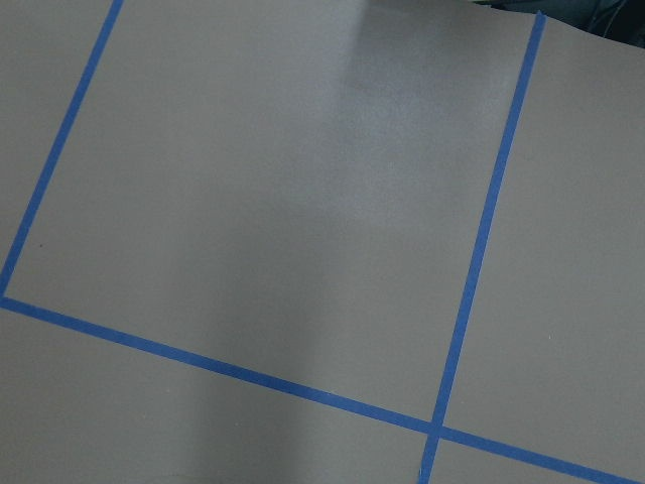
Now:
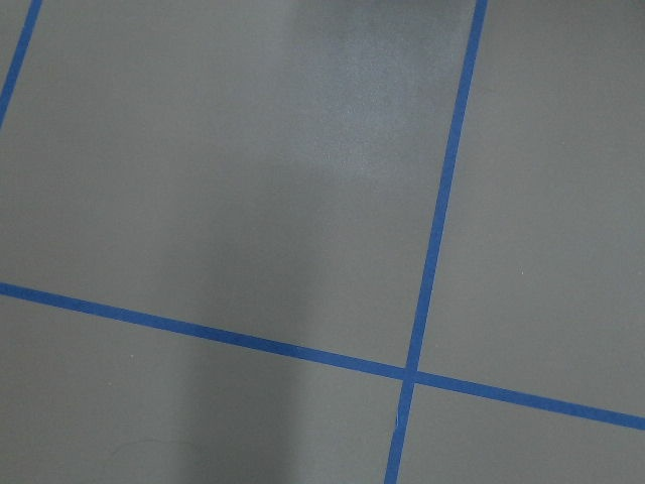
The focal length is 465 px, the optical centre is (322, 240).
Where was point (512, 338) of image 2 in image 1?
[536, 401]
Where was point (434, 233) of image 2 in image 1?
[467, 292]
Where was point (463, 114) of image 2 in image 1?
[500, 179]
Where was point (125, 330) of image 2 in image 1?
[163, 364]
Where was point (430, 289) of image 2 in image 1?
[460, 347]
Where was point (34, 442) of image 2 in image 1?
[67, 468]
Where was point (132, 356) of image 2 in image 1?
[168, 390]
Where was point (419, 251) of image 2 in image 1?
[451, 309]
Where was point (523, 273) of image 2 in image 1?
[550, 338]
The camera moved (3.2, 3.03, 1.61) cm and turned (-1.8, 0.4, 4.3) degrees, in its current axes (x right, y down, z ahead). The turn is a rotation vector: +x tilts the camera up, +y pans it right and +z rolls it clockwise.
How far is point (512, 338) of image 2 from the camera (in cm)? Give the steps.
In image 1: (536, 401)
Lens distortion: small
Without the rotation = (536, 401) rotated by (1.8, -0.4, -4.3) degrees = (541, 368)
Parallax in y = 368 - 338 = 30 px
Pixels from centre = 368 - 240 = 128 px
Depth = (focal length * move down - pixels from centre * move ahead) / parallax = (465 * 3.03 - 128 * 1.61) / 30 = (1408.95 - 206.08) / 30 = 1202.87 / 30 = 40.1 cm
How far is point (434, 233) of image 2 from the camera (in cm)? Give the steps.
In image 1: (467, 292)
Lens distortion: small
Without the rotation = (467, 292) rotated by (1.8, -0.4, -4.3) degrees = (466, 266)
Parallax in y = 266 - 233 = 33 px
Pixels from centre = 266 - 240 = 26 px
Depth = (focal length * move down - pixels from centre * move ahead) / parallax = (465 * 3.03 - 26 * 1.61) / 33 = (1408.95 - 41.86) / 33 = 1367.09 / 33 = 41.4 cm
